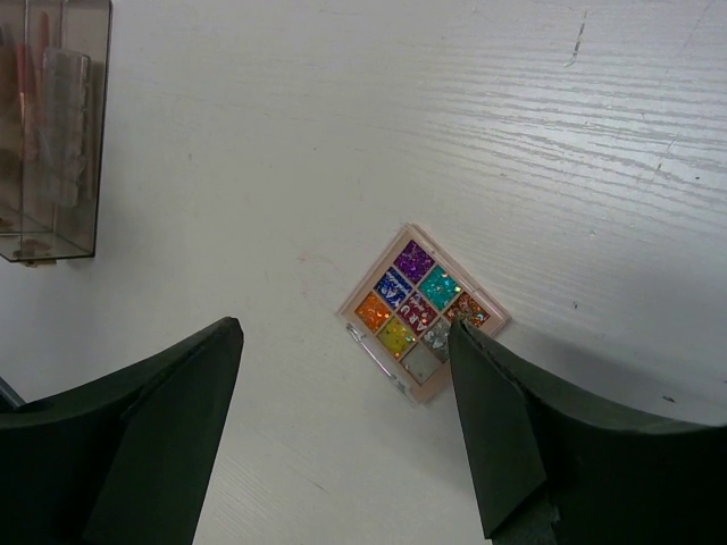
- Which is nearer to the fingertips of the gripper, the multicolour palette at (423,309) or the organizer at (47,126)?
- the multicolour palette
